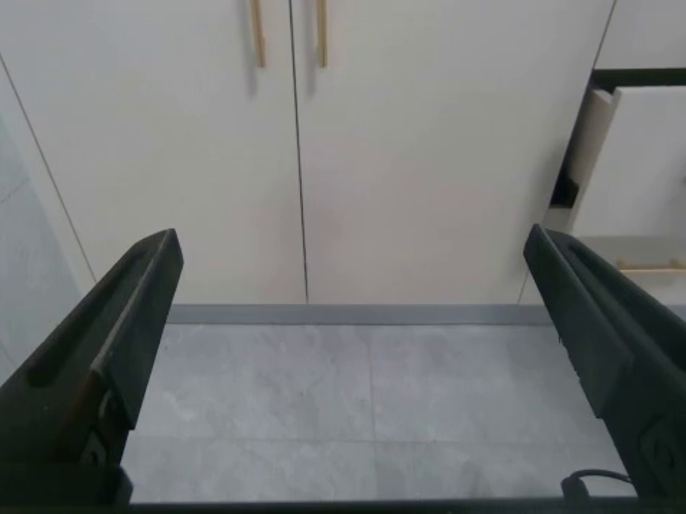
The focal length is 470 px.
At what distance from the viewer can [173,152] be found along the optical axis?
2.396 ft

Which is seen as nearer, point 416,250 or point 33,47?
point 33,47

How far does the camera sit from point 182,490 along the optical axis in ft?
2.528

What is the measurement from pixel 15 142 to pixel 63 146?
73 millimetres

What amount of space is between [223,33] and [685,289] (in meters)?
0.993

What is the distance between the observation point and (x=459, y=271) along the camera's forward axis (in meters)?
0.910

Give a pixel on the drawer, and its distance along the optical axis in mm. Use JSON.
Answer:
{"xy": [680, 143], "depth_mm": 719}

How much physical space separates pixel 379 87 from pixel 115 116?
0.399 meters

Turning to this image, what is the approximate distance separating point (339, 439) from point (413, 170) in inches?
19.73

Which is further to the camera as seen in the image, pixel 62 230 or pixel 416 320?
pixel 416 320

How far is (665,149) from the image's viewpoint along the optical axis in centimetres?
72.5

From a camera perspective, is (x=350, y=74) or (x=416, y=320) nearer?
(x=350, y=74)

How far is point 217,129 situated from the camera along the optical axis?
0.709 meters

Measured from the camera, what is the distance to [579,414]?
0.899 meters

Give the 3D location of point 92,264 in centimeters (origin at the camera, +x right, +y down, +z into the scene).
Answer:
(-47.8, 1.5, 86.4)

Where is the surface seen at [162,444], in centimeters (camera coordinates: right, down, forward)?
(-33.1, 34.5, 83.0)

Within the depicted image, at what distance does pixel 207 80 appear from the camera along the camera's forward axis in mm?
664

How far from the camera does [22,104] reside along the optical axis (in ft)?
2.202
